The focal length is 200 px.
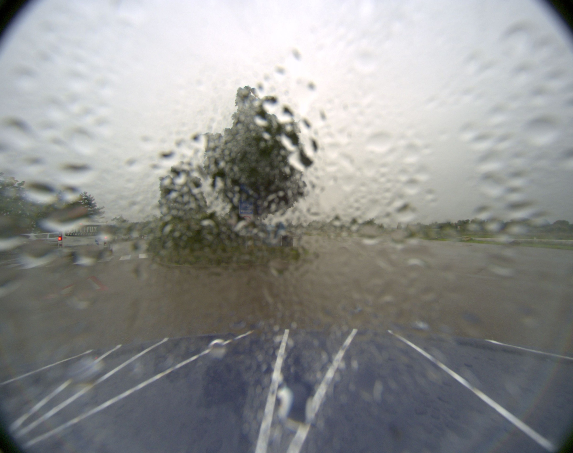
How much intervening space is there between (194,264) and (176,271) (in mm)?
631

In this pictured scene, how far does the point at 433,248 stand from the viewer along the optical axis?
16088 mm

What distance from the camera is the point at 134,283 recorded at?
20.2 ft

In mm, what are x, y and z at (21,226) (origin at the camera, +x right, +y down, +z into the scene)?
(-46915, -451, 35472)

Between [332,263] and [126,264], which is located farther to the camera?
[126,264]

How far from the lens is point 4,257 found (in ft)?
43.5

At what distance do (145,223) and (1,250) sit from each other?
8.90 m

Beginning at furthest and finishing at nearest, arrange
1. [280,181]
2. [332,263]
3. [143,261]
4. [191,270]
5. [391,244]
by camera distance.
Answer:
[391,244] → [143,261] → [332,263] → [280,181] → [191,270]

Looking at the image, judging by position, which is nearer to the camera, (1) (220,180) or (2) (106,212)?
(1) (220,180)

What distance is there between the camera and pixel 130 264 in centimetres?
955

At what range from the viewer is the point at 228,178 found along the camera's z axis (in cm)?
791

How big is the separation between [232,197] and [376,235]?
4033 centimetres

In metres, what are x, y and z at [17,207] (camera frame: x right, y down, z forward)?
(-46.69, -3.63, 34.72)

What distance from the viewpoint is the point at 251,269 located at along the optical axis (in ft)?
24.1

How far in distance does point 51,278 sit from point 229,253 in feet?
20.1

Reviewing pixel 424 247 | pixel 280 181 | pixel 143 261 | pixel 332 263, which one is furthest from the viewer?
pixel 424 247

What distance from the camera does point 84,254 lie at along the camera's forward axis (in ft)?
34.3

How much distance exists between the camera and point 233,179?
7.97 metres

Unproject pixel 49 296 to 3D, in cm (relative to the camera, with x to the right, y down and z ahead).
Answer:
(-603, 171, 509)

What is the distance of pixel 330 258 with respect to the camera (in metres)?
10.1

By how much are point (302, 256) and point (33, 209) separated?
5372cm

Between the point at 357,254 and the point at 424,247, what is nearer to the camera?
the point at 357,254

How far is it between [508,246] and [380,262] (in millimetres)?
15425
